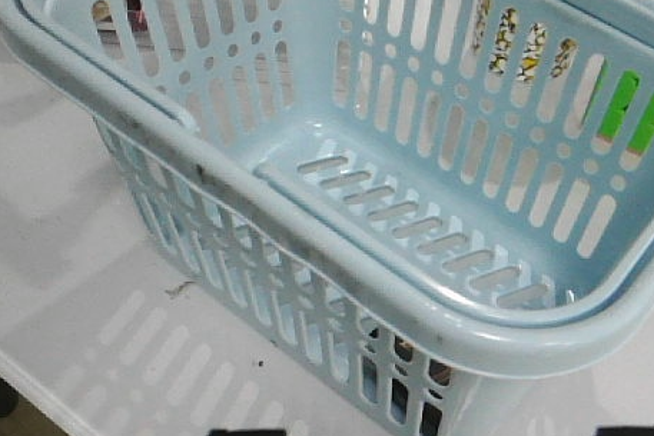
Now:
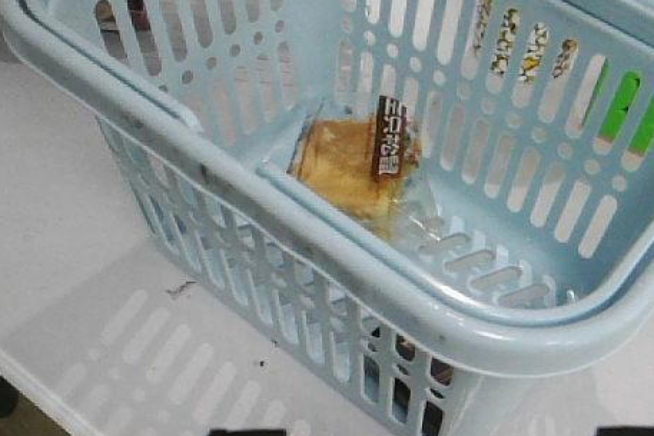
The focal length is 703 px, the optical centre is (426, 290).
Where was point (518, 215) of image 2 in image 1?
[517, 215]
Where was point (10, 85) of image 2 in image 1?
[8, 85]
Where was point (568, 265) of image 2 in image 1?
[567, 265]
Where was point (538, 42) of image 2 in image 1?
[538, 41]
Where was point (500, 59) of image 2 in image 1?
[499, 58]
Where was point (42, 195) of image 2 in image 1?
[40, 195]
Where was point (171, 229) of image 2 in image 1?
[168, 230]
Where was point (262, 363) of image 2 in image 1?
[261, 364]
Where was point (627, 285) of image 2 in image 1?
[625, 285]
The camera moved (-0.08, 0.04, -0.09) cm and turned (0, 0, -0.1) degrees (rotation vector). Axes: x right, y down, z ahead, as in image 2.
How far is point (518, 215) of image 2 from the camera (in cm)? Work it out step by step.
Match in image 1: (517, 215)
Lens distortion: small
Without the rotation = (517, 215) rotated by (0, 0, 0.1) degrees = (517, 215)
Shift in x = 517 - 518 = -1 px, too small to triangulate
Depth by eye: about 47.1 cm
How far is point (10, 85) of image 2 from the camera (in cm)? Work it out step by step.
Match in image 1: (8, 85)
Lens distortion: small
Without the rotation = (8, 85) rotated by (0, 0, 0.1) degrees = (8, 84)
Shift in x = 8 - 10 = -2 px, too small to triangulate
Depth by eye: about 52.8 cm
